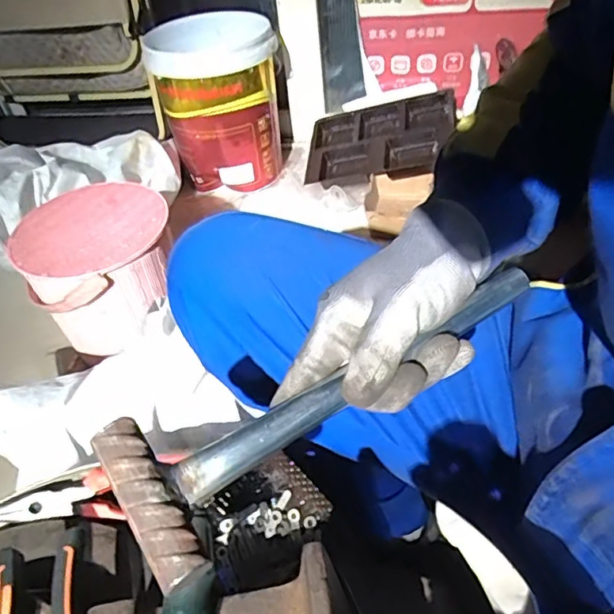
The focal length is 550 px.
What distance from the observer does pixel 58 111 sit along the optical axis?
4.930 ft

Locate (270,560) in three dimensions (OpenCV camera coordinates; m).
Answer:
(-0.027, 0.187, 0.405)

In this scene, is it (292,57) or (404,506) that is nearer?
(404,506)

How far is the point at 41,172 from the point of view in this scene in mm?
1058

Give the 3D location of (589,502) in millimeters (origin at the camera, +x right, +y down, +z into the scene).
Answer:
(123, 84, 238)

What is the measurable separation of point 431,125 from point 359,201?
217 mm

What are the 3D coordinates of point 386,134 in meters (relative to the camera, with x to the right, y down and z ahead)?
(0.171, -0.370, 1.182)

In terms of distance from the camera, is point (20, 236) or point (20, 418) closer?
point (20, 418)

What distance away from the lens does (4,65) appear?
1.308 meters

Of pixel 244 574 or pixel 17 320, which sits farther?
pixel 17 320

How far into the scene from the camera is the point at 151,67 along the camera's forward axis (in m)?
1.100

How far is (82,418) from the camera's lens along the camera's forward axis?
24.10 inches

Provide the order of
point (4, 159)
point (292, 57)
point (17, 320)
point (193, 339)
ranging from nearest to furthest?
point (193, 339), point (4, 159), point (17, 320), point (292, 57)

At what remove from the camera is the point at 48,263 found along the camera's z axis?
0.820 metres

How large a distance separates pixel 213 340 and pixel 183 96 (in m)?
0.858

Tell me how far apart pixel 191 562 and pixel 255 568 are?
0.186 metres

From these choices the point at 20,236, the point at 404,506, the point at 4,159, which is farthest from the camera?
the point at 4,159

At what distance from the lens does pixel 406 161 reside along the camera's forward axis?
116.5 centimetres

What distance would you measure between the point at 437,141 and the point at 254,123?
393mm

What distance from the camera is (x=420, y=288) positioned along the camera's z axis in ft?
0.952

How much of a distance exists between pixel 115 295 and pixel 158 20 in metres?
0.667

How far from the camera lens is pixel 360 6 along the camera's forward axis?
3.564 ft

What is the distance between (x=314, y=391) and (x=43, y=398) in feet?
1.546
